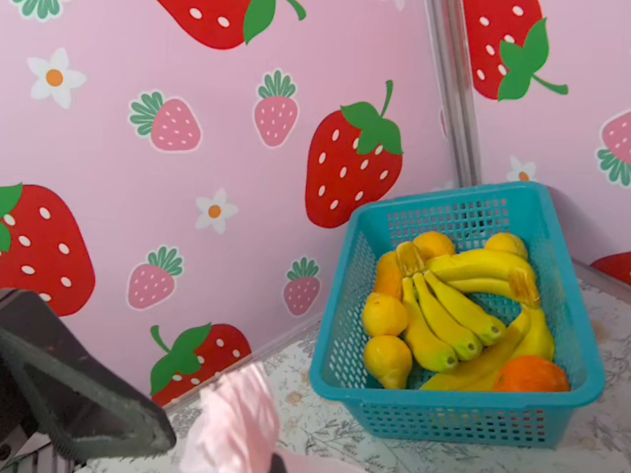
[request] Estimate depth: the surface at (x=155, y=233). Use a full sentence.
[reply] The distance from the camera to the surface at (x=155, y=233) comes out to 654mm.
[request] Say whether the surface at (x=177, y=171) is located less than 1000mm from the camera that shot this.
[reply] yep
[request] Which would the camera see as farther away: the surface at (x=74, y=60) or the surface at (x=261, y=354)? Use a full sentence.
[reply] Measured from the camera, the farther of the surface at (x=74, y=60) and the surface at (x=261, y=354) is the surface at (x=261, y=354).
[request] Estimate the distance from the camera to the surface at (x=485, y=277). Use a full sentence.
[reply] Measured from the camera, the surface at (x=485, y=277) is 681mm away.
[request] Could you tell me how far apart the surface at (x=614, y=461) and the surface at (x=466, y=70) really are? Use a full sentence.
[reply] The distance separating the surface at (x=614, y=461) and the surface at (x=466, y=70) is roughly 497mm.
